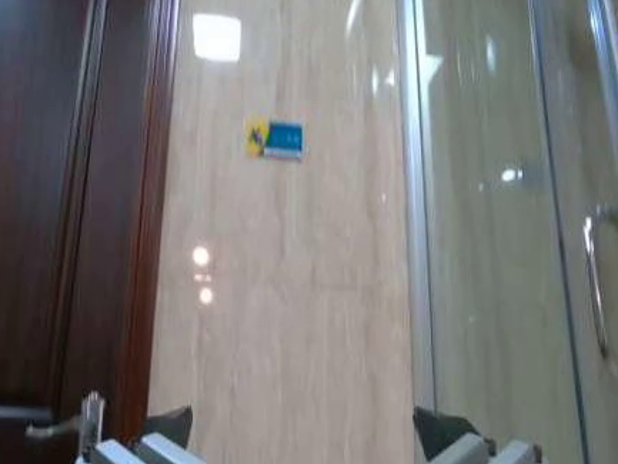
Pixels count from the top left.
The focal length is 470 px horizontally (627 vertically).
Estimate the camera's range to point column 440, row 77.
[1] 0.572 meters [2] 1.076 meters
[2]
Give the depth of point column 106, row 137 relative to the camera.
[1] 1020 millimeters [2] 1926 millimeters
[1]
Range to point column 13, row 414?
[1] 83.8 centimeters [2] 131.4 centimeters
[1]
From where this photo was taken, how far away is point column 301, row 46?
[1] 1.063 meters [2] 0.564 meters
[1]
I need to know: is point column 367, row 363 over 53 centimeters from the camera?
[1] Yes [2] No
[1]
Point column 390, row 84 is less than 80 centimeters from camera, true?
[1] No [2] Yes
[1]
